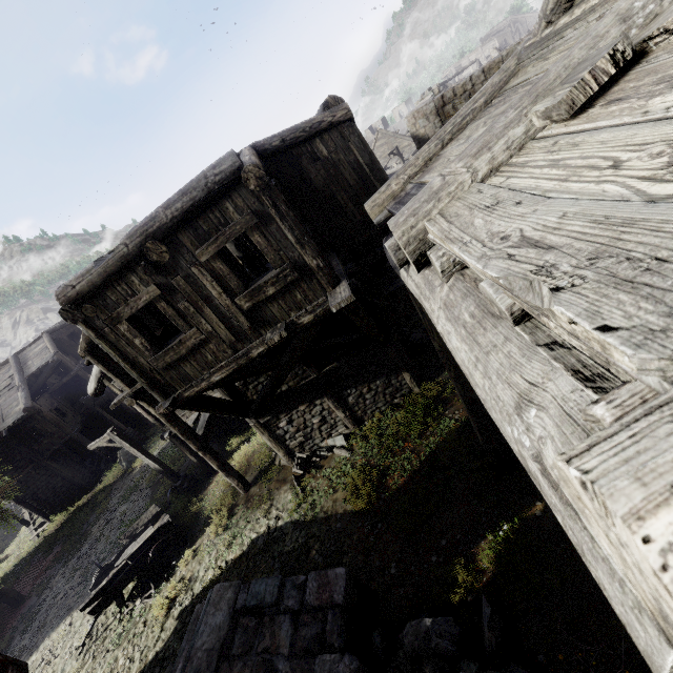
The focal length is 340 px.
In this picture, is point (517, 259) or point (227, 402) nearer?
point (517, 259)

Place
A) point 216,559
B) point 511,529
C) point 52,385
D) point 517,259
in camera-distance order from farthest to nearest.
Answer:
point 52,385, point 216,559, point 511,529, point 517,259

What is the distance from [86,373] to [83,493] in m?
8.26

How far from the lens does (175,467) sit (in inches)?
685

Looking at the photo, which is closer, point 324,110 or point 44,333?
point 324,110

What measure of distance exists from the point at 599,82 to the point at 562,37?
1.99m

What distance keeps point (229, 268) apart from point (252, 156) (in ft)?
7.37

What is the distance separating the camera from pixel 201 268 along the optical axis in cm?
646

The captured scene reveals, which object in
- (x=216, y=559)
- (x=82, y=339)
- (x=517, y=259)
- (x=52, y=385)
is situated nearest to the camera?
(x=517, y=259)

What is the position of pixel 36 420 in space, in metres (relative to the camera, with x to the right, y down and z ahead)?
(-19.18, 5.34, 21.50)

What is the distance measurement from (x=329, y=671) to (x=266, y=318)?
596cm

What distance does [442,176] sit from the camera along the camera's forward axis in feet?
7.48

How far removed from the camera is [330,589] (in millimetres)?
6023

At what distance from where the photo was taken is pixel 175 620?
30.6ft

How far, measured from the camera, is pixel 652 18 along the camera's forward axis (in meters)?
1.86

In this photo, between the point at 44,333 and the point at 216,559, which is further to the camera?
the point at 44,333

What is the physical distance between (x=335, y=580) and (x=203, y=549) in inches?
282

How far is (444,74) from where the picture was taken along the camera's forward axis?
6266cm

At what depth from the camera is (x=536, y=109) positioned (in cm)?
196

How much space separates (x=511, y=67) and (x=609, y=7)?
1384mm

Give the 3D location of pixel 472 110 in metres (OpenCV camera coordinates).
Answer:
(1.58, -2.62, 3.90)

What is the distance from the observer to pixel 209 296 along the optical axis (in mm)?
6723

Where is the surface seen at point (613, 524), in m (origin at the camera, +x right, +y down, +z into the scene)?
(0.36, 0.25, 0.44)
